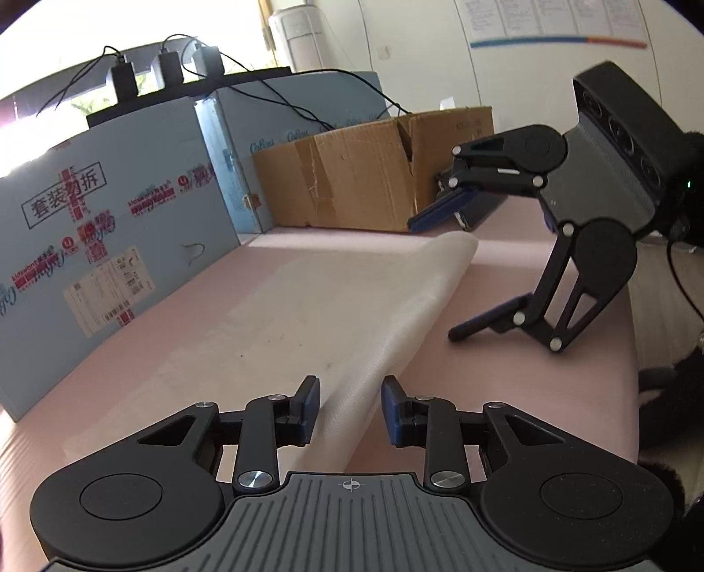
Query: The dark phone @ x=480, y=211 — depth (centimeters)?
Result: The depth is 38.0 centimeters.
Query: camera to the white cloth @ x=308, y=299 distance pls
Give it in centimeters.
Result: About 31.8 centimeters from the camera.
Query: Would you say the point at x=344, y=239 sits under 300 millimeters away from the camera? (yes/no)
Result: No
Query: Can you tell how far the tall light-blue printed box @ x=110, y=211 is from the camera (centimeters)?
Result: 34.7 centimeters from the camera.
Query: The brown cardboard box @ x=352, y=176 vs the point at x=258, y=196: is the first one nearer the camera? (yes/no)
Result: Yes
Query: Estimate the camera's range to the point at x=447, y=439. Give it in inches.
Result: The camera is 3.0 inches from the point at x=447, y=439.
